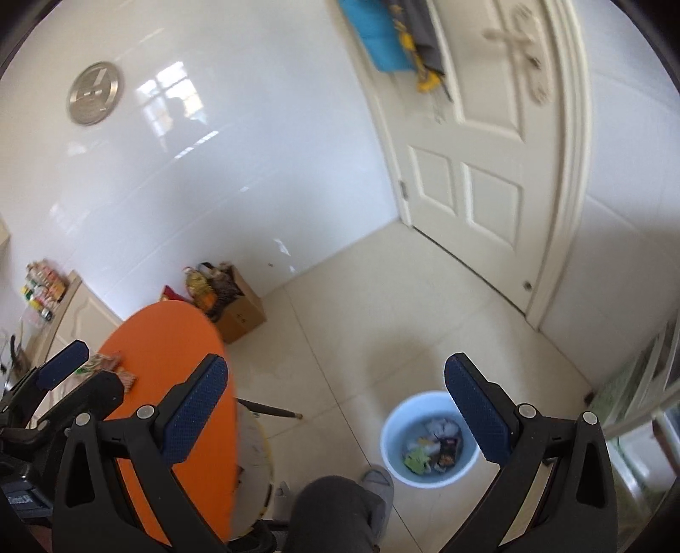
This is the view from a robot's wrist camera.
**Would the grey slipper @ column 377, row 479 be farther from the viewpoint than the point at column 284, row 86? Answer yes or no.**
No

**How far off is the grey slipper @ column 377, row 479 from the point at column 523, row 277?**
0.854 m

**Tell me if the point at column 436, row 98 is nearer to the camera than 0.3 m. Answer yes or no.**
No

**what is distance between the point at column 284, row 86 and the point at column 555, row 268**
1.218 m

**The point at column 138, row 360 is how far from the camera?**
0.357 m

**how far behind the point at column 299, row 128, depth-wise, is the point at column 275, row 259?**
0.336 m

